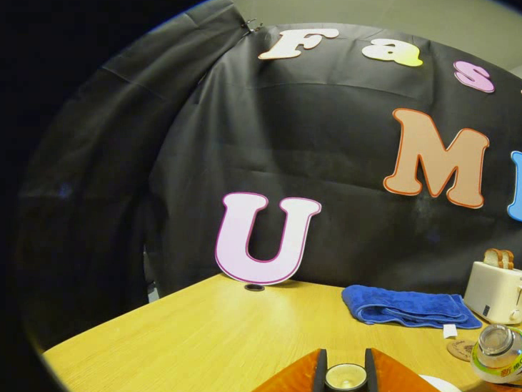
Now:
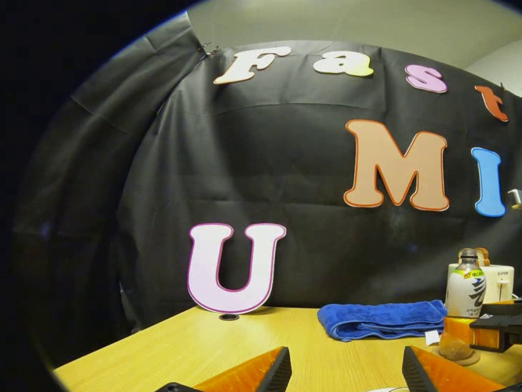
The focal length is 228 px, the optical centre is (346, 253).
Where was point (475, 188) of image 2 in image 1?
[510, 191]
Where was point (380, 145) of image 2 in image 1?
[425, 136]
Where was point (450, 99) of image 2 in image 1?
[497, 100]
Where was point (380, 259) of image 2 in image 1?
[409, 247]
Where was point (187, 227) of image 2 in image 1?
[221, 194]
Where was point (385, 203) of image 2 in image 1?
[423, 193]
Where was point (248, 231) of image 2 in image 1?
[283, 204]
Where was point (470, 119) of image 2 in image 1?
[513, 123]
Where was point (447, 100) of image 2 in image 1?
[493, 100]
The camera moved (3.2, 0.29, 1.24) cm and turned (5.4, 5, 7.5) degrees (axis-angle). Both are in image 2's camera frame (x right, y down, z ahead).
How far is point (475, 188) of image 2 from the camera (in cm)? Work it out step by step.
In image 1: (510, 191)
Lens distortion: too large to triangulate
Estimated depth ≈ 70.6 cm
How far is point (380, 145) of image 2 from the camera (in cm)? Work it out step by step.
In image 1: (425, 136)
Lens distortion: too large to triangulate
Estimated depth ≈ 65.2 cm
